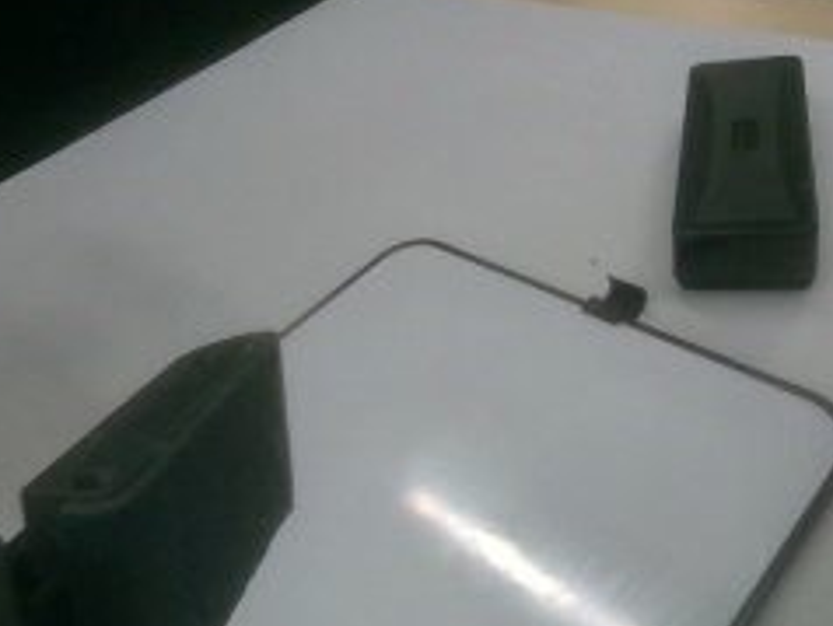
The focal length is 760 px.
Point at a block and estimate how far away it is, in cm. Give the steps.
Location: (743, 166)
Endpoints: (680, 173), (813, 173)
Span in the image = 813 - 680 = 133 px
Real span: about 4.8 cm
Depth = focal length * real span / span in the image = 760 * 4.8 / 133 = 27.4 cm
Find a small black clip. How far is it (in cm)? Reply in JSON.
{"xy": [610, 306], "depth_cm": 28.2}
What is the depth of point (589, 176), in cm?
35.5
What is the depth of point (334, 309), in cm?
31.2
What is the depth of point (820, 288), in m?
0.276
